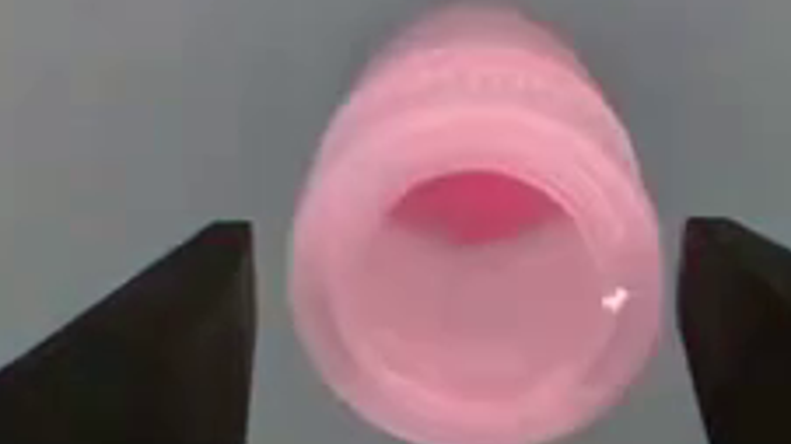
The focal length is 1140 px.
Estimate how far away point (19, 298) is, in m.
0.162
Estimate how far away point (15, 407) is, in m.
0.068
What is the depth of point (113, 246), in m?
0.159
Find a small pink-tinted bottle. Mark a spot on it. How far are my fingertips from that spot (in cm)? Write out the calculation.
Where the fingertips would meet: pixel (462, 265), depth ≈ 10.9 cm
Small pink-tinted bottle: pixel (407, 309), depth ≈ 9.8 cm
Forward = object depth − fingertip depth = 9.8 − 10.9 = -1.1 cm
Right of the fingertips ≈ -0.6 cm
Down from the fingertips ≈ 0.2 cm
Total distance = √(forward² + right² + down²) = √((-1.1)² + (-0.6)² + 0.2²) = 1.3 cm
